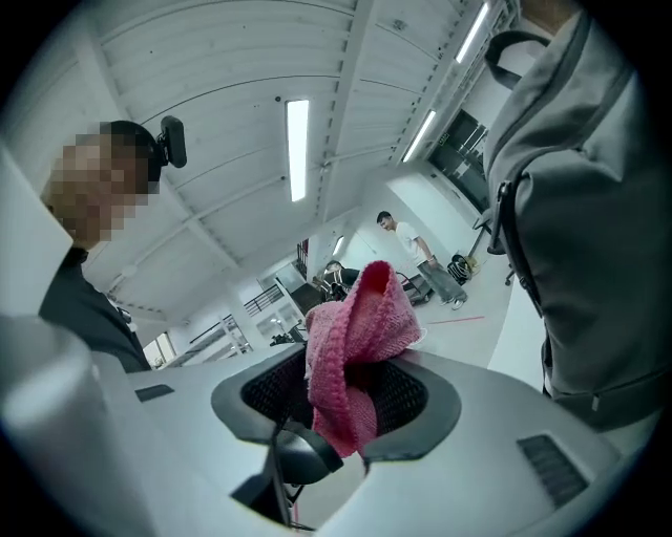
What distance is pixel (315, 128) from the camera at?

1.63 metres

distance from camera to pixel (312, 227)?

3.49 metres

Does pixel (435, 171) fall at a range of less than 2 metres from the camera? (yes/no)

No

